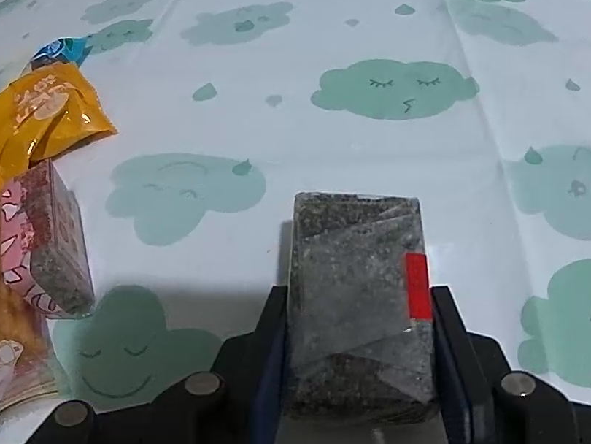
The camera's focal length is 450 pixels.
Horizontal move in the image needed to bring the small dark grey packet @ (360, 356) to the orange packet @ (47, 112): left.
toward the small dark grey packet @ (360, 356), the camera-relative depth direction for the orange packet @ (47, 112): closer
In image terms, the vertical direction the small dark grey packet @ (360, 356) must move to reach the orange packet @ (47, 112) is up.
